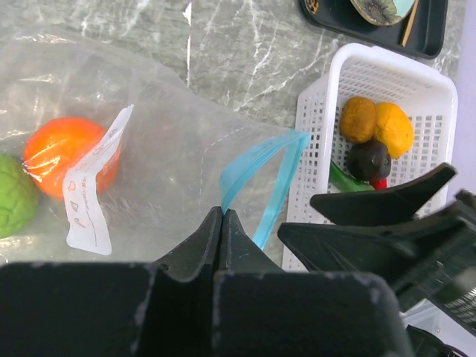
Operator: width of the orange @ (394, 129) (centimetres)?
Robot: 7.7 centimetres
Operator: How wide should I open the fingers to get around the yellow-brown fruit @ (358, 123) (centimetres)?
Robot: 5.1 centimetres
